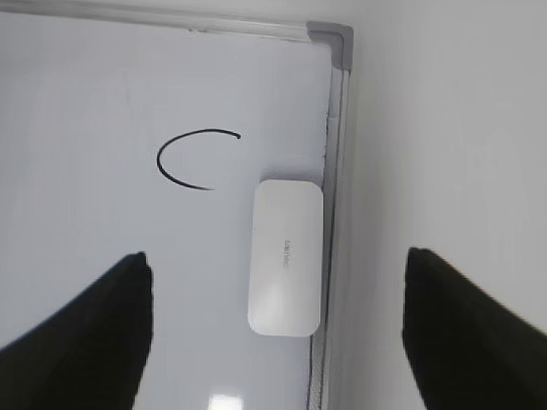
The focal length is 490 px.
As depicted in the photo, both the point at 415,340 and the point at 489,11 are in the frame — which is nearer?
the point at 415,340

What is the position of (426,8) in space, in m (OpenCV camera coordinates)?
(0.156, -0.201, 0.496)

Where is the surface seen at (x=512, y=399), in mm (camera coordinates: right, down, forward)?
(35, 28, 73)

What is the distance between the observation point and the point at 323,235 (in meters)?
0.46

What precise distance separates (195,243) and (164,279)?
42 millimetres

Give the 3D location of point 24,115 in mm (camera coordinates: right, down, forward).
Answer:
(-239, -86, 479)

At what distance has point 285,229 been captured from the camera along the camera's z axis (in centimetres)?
45.5

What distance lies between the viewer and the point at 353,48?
48.9 centimetres

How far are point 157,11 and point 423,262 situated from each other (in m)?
0.46

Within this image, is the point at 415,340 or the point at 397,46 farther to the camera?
the point at 397,46

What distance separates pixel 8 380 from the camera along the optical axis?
71mm

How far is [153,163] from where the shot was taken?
468 mm

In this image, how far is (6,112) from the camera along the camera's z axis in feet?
1.57

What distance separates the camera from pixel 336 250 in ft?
1.49

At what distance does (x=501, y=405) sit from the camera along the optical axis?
7.7cm

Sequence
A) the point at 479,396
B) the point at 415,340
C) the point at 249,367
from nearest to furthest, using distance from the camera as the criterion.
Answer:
the point at 479,396
the point at 415,340
the point at 249,367

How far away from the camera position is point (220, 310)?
0.45 metres

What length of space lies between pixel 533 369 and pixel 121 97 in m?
0.47

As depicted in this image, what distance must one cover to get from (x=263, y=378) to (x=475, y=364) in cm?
36.7

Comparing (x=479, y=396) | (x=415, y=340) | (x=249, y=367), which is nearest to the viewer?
(x=479, y=396)

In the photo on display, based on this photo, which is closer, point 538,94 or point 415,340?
point 415,340

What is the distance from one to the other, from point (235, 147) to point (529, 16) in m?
0.33

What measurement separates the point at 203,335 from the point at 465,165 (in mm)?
289
